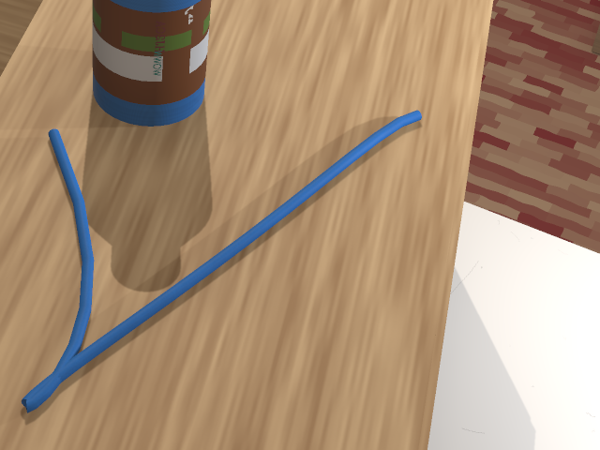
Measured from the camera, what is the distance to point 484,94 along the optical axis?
216.1cm

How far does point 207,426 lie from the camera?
60.8cm

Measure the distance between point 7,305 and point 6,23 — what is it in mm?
379

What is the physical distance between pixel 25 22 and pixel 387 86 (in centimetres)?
30.4

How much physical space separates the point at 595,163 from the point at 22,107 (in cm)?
145.3

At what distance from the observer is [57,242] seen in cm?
67.6

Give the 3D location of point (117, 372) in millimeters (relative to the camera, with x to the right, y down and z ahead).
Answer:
(-82, 66, 623)

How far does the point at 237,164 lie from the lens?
730 millimetres

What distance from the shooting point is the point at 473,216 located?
103.6cm

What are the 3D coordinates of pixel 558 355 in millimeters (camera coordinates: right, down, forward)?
(176, 89, 946)

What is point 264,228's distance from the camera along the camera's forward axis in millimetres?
692

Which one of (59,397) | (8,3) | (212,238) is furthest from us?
(8,3)

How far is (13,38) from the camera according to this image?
0.98m

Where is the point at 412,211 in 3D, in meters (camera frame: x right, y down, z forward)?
(0.059, -0.007, 0.719)

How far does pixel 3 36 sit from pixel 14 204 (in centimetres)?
32.1

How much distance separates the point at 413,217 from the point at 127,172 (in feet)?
0.49

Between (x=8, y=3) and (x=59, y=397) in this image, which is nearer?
(x=59, y=397)

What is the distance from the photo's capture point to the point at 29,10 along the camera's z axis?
3.139 ft

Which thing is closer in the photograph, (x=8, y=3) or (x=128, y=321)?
(x=128, y=321)

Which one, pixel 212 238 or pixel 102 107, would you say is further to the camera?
pixel 102 107

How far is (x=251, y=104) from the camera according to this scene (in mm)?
766

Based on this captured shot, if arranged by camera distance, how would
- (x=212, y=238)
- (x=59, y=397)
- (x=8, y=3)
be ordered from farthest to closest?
(x=8, y=3) → (x=212, y=238) → (x=59, y=397)

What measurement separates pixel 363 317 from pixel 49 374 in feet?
0.49
